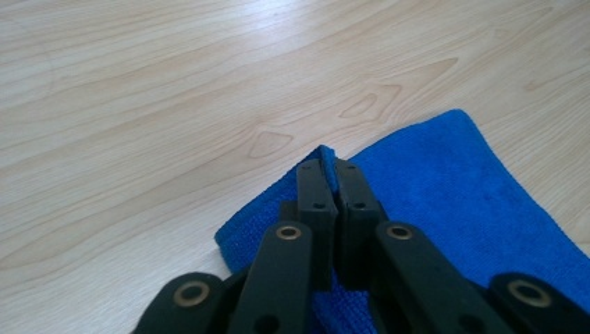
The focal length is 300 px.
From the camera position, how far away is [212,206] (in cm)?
16.0

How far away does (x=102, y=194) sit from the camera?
0.499 feet

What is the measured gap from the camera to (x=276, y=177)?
17.4 cm

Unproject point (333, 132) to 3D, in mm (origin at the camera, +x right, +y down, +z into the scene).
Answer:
(26, -22, 196)

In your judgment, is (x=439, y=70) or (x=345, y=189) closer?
(x=345, y=189)

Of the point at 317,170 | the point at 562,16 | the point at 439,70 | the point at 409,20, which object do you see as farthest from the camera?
the point at 562,16

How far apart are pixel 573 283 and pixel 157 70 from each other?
0.283m

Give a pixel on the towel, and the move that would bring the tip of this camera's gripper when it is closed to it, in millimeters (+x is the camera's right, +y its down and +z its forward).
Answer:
(445, 188), offset (86, 7, 77)

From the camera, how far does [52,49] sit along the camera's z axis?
0.184 metres

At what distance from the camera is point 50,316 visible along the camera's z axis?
12.6cm

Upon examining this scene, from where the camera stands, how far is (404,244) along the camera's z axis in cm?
6.8

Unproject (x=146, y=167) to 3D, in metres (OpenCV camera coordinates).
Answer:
(-0.080, 0.001, 0.163)

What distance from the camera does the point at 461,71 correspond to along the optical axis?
0.815ft

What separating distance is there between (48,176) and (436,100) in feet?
0.822

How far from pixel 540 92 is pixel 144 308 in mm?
330

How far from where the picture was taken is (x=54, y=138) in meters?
0.160

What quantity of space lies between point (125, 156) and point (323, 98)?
0.127m

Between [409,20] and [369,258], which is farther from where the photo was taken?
[409,20]
